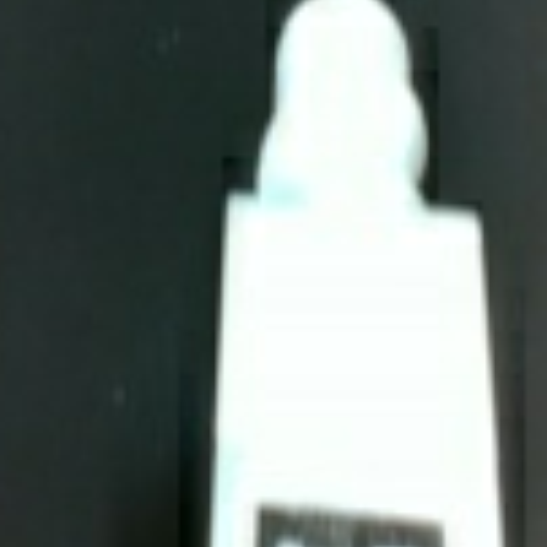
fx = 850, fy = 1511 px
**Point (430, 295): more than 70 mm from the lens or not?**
Yes

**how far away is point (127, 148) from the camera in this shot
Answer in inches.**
About 5.5 in

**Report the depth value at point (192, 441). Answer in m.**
About 0.123 m

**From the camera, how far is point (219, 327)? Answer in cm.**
About 12.9 cm

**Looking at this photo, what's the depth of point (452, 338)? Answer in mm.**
About 93 mm

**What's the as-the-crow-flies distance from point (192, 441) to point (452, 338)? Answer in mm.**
About 44 mm

